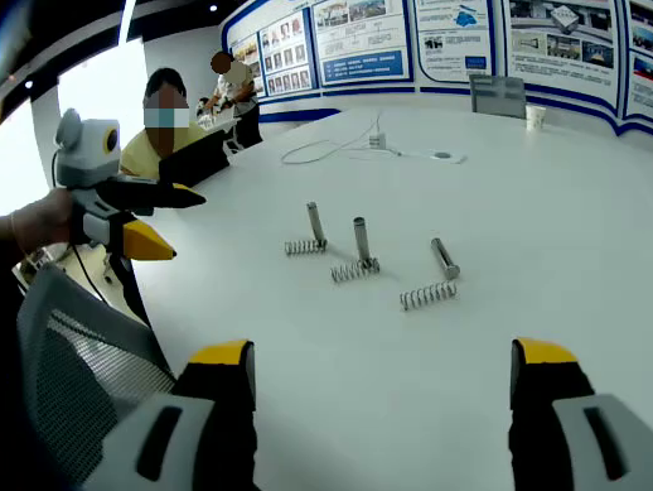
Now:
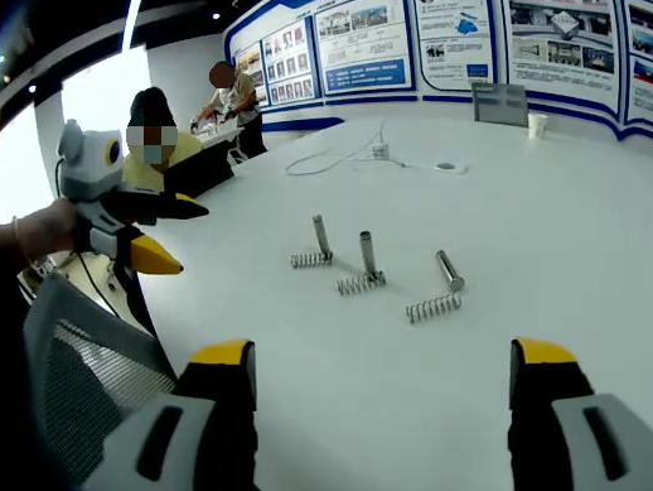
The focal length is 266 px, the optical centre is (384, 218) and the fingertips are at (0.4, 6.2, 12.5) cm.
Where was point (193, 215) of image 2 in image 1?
[190, 204]
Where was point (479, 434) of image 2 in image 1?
[478, 433]
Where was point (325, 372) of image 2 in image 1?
[319, 363]
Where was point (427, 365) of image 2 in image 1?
[423, 355]
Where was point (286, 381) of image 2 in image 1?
[285, 378]
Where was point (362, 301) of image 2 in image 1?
[356, 289]
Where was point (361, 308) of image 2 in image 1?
[355, 297]
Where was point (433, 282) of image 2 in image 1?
[428, 269]
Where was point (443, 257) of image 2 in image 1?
[438, 244]
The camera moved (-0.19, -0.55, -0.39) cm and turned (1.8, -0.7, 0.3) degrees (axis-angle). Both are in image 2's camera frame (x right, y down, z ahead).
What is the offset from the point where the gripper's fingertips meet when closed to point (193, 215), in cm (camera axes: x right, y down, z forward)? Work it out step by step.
Same point in image 1: (190, 204)
Lens distortion: too large to triangulate
Estimated depth ~ 25.1 cm
Right of the camera ~ -22.2 cm
Down from the camera ~ -0.4 cm
From the fingertips = (right, down, depth) - fingertips = (-22.2, -0.4, 25.1) - (0.4, 6.2, 12.5) = (-22.6, -6.6, 12.6) cm
Between the fingers? no
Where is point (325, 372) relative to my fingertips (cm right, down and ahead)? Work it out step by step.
Same point in image 1: (319, 363)
Lens distortion: too large to triangulate
Estimated depth ~ 19.2 cm
Right of the camera ~ -4.9 cm
Down from the camera ~ 12.9 cm
From the fingertips = (right, down, depth) - fingertips = (-4.9, 12.9, 19.2) - (0.4, 6.2, 12.5) = (-5.3, 6.7, 6.7) cm
Between the fingers? no
